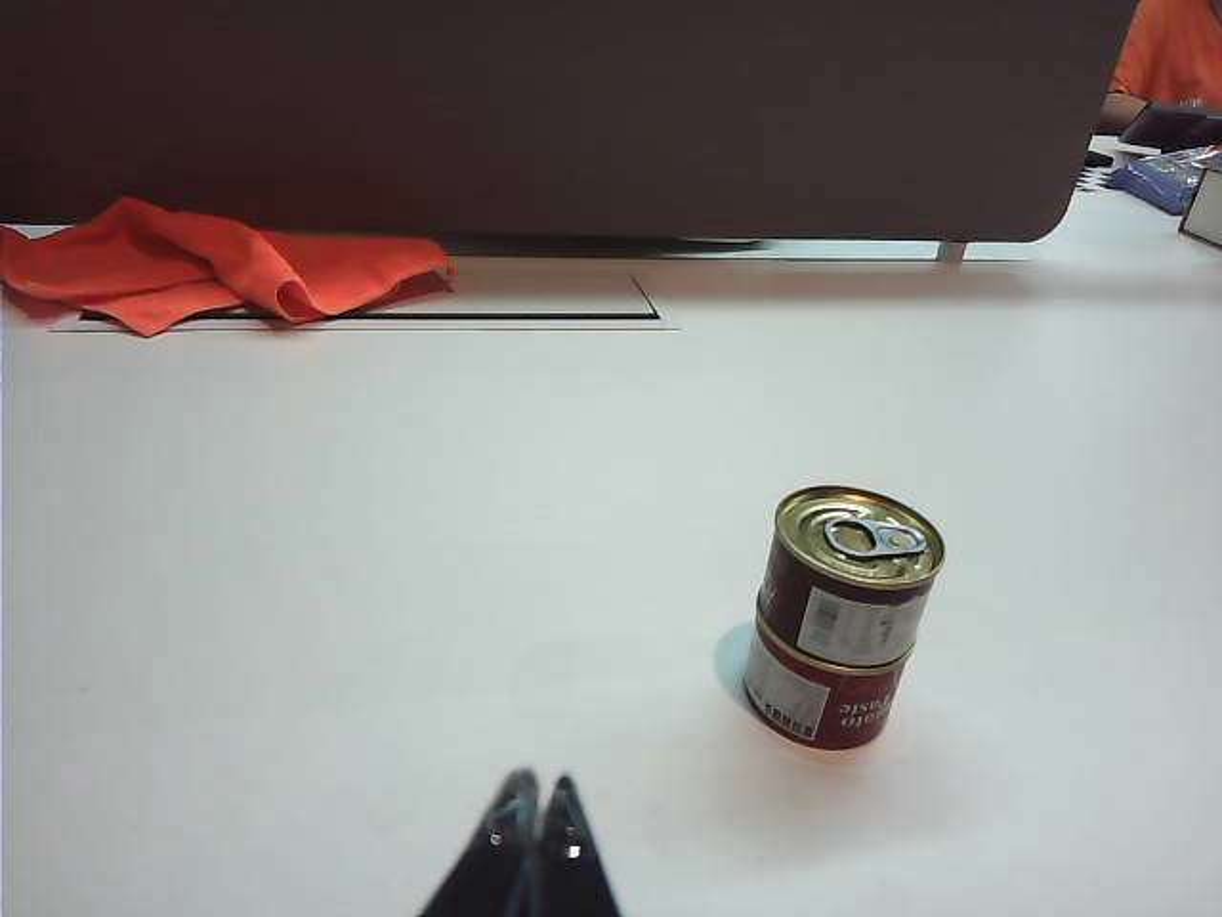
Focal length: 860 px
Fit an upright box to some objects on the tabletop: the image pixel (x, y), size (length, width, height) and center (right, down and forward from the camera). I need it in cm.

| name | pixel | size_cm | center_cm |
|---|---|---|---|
| tomato paste can | [816, 703] | [4.9, 1.4, 3.4] | [6.9, 8.2, 29.3] |

